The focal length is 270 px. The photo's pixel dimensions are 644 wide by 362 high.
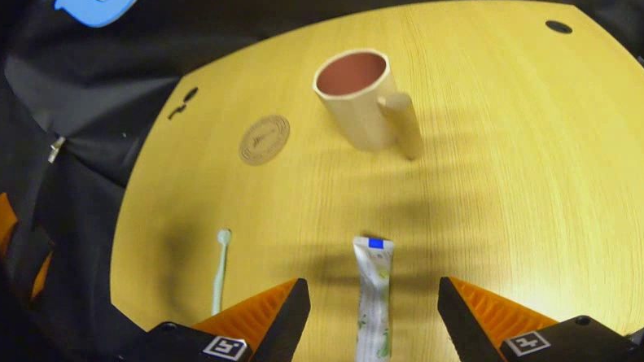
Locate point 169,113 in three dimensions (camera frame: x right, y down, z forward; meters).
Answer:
(-0.459, -0.211, 0.652)

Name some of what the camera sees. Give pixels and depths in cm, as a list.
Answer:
- round brown coaster [264,139]: 38.4 cm
- pale toothbrush [220,269]: 30.4 cm
- wooden desktop [538,193]: 18.4 cm
- beige cup [359,99]: 20.8 cm
- white toothpaste tube [373,307]: 20.1 cm

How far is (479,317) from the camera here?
0.085 meters

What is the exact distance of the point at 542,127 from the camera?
20.5 centimetres

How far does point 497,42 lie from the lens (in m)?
0.288

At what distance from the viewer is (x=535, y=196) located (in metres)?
0.184

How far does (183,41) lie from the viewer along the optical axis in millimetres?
544

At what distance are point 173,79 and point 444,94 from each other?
0.872 m

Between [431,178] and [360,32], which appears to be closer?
[431,178]

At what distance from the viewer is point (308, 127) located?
35.5cm

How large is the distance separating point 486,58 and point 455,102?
120 millimetres

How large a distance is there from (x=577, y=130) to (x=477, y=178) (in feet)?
0.494

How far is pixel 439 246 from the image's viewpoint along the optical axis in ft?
0.691

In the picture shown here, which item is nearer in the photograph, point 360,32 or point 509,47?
point 509,47

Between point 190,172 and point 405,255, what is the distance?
40.8cm

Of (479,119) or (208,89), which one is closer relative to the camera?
(479,119)

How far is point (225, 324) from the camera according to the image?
95 mm

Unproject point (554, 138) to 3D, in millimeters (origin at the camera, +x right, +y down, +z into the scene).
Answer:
(246, -49, 193)
